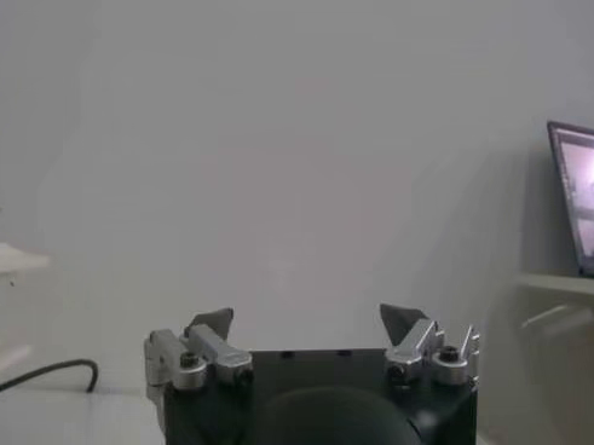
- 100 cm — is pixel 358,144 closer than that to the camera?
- yep
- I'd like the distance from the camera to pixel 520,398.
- 68.2 cm
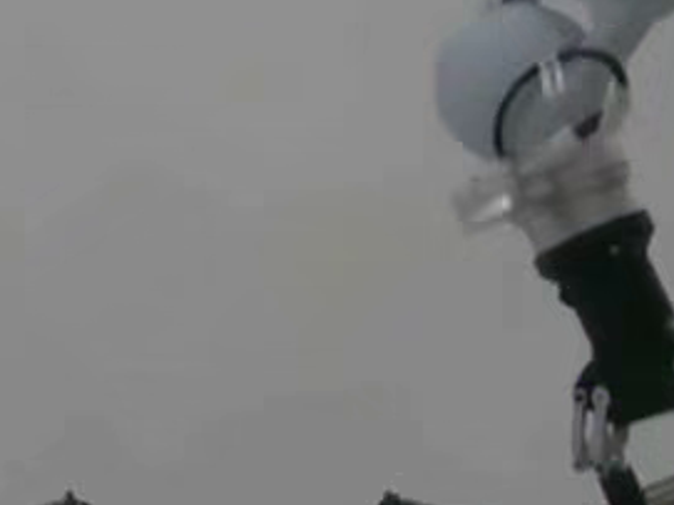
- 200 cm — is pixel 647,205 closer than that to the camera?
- yep
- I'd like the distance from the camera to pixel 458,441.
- 80.6 cm
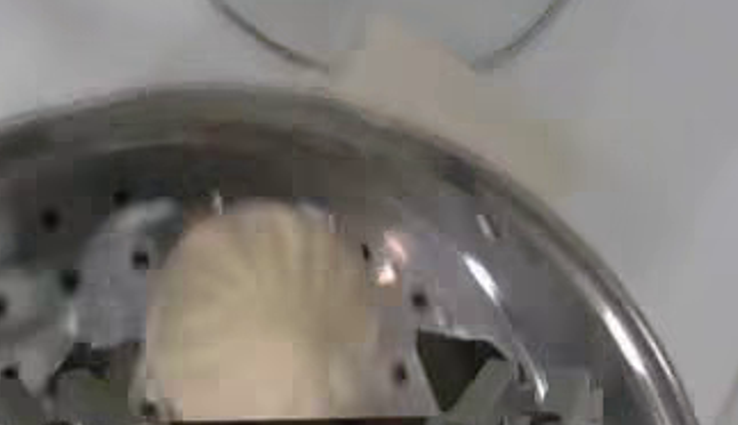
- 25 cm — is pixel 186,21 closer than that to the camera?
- nope
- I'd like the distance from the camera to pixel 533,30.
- 46.8 cm
